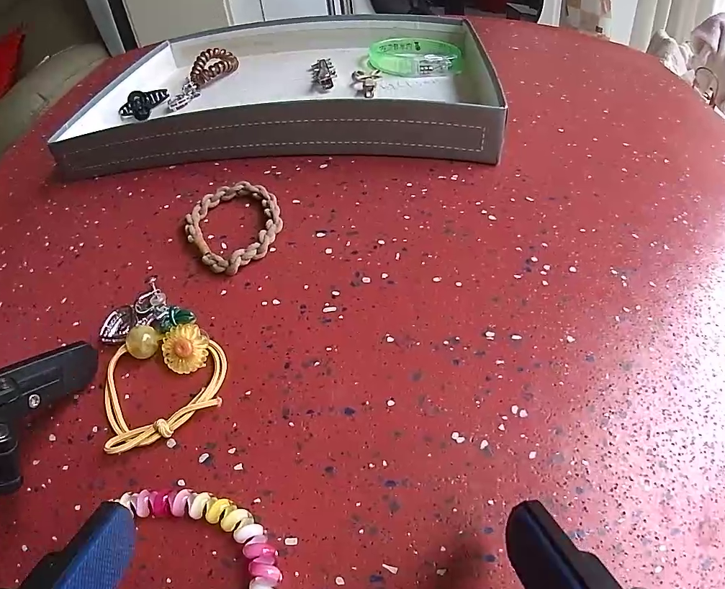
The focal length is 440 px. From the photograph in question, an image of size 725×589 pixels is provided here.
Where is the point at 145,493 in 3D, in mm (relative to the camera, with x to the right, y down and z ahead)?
(-68, 61, 117)

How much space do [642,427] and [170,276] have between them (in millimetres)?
207

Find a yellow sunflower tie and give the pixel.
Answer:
(164,384)

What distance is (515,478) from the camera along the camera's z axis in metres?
0.127

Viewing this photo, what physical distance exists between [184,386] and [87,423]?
0.044 metres

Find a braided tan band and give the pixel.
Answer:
[232,226]

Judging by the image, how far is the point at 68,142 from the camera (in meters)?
0.236

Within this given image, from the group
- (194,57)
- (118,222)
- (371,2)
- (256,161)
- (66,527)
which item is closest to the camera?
(66,527)

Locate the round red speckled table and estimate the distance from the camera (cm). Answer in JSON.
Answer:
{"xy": [546, 320], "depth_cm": 16.6}

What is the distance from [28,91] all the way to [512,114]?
39.42 inches

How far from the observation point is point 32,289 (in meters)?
0.196

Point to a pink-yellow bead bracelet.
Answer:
[201, 583]

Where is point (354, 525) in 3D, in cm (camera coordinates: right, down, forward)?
(-0.1, 6.8, 11.9)

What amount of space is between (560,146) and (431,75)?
0.379 feet

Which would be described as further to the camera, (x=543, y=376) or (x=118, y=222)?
(x=118, y=222)

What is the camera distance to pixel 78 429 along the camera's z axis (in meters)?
0.141

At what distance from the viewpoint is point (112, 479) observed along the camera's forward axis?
12.8 cm

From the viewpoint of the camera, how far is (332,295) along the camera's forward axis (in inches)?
6.97

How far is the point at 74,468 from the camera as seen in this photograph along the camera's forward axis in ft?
0.426

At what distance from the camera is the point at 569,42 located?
0.429 m

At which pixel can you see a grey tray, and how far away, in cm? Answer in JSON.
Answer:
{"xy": [273, 137], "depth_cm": 23.7}

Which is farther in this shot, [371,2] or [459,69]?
[371,2]
